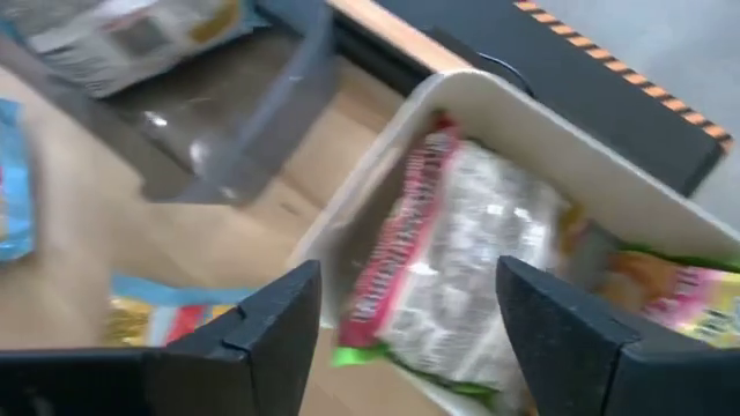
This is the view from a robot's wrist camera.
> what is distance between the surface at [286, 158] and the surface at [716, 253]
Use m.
0.237
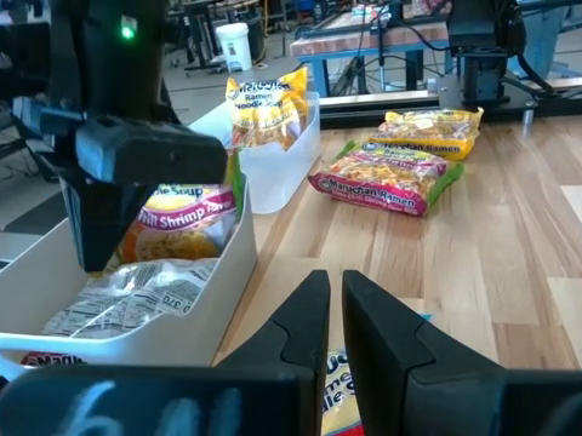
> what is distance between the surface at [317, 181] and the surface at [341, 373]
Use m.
0.233
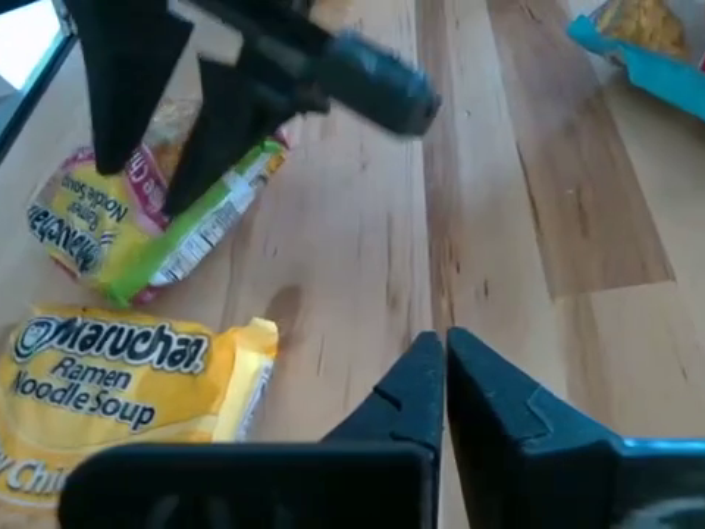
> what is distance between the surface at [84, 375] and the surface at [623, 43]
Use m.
0.257
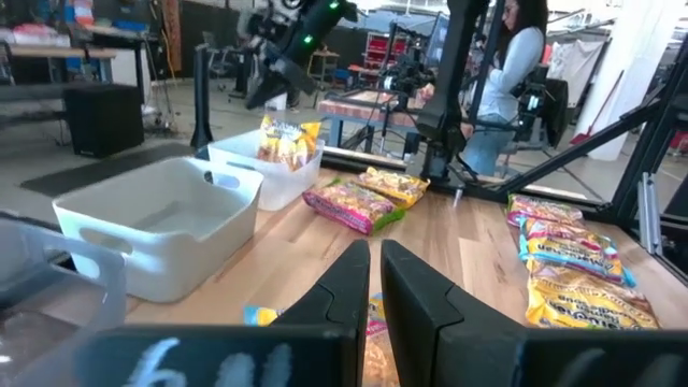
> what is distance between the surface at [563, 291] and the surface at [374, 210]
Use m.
0.261
